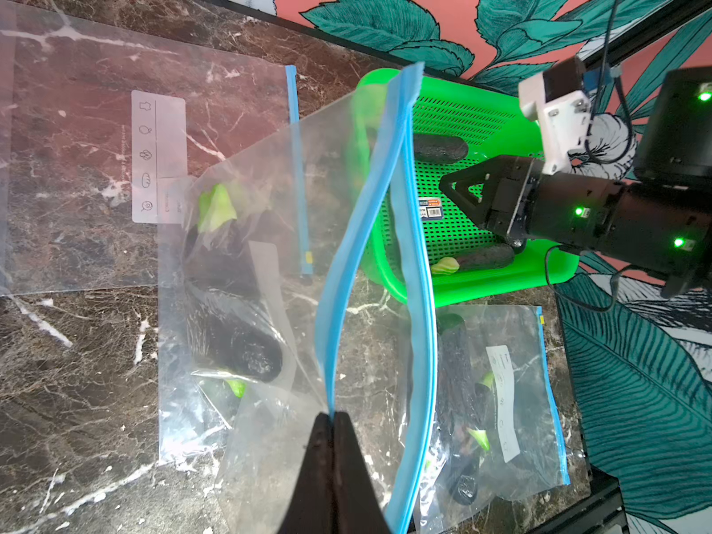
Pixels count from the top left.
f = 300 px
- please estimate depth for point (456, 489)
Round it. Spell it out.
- Sixteen inches.
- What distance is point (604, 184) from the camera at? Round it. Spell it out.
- Ten inches.
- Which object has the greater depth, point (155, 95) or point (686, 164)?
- Point (155, 95).
